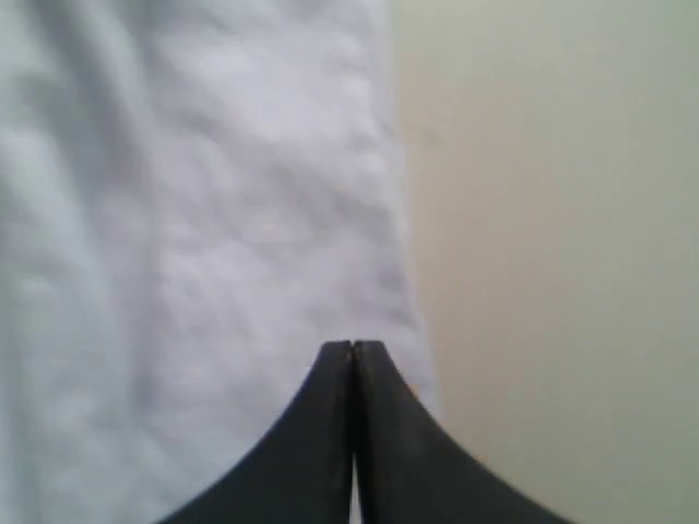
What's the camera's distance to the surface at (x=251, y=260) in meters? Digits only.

0.169

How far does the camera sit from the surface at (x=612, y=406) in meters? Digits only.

0.173

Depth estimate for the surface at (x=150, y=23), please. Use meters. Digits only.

0.166

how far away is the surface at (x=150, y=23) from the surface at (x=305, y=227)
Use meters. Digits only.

0.078

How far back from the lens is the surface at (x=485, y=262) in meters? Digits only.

0.176

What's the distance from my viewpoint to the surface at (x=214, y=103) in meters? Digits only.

0.173

